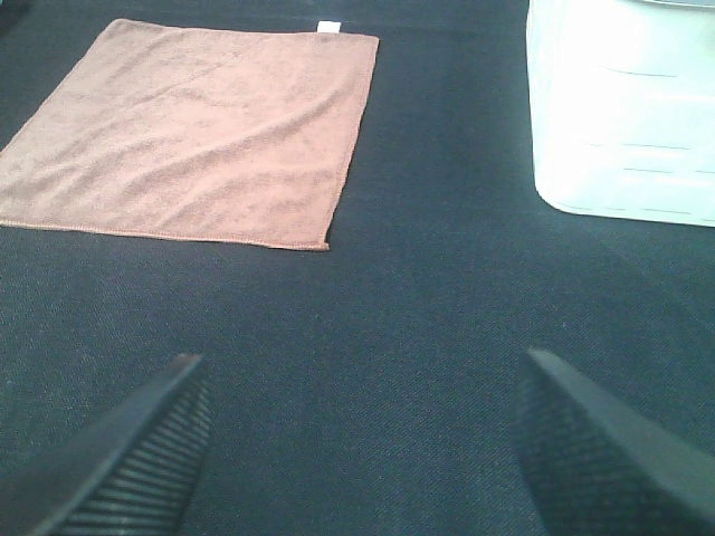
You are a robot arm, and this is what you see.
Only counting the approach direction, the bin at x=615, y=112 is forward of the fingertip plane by 285 mm.
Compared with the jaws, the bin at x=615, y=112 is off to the right.
